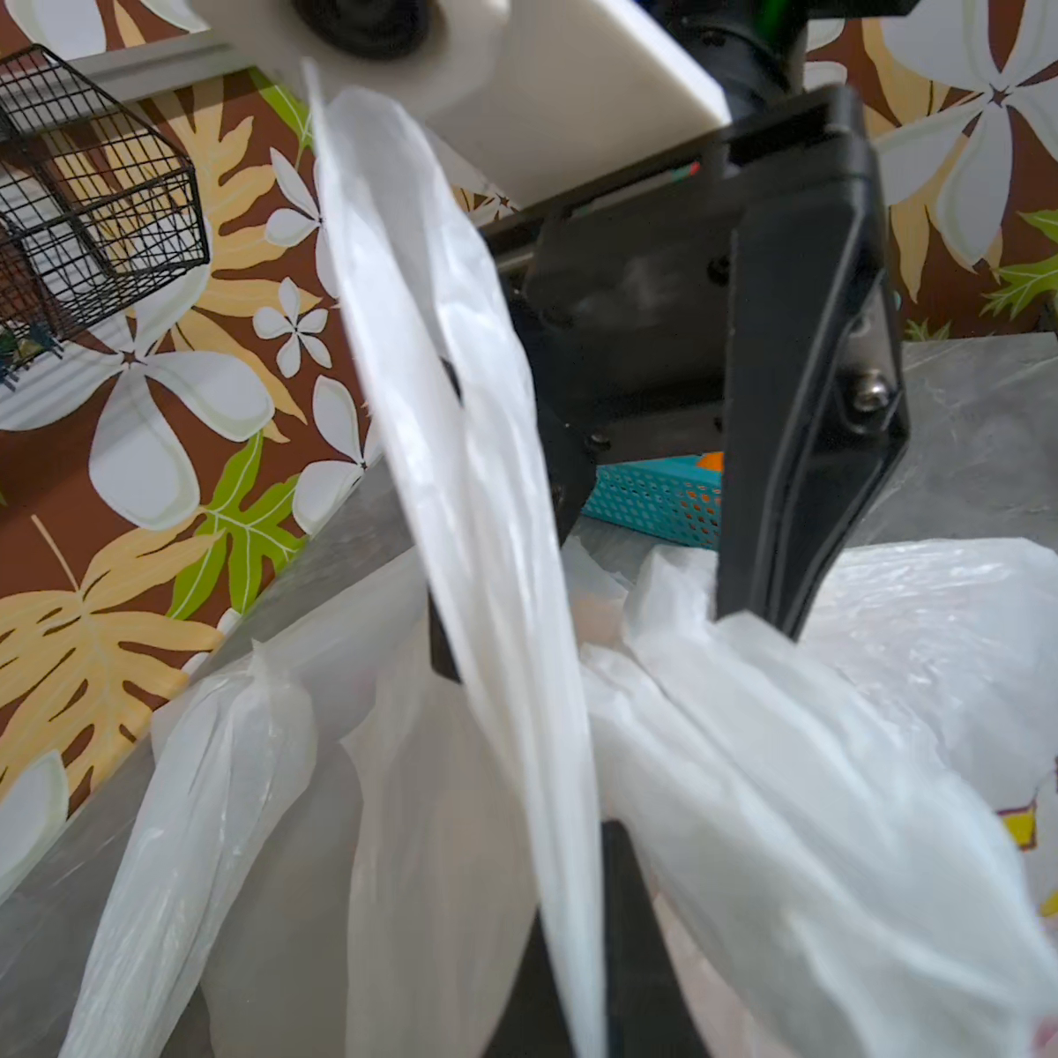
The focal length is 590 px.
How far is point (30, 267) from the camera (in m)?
0.44
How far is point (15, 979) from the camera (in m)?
0.36
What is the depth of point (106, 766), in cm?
49.6
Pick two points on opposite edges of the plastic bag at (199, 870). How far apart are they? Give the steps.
Real size ≈ 4.3 cm
Edges: (129, 841), (239, 887)
Apparent size = √((239 - 129)² + (887 - 841)²) = 119 px
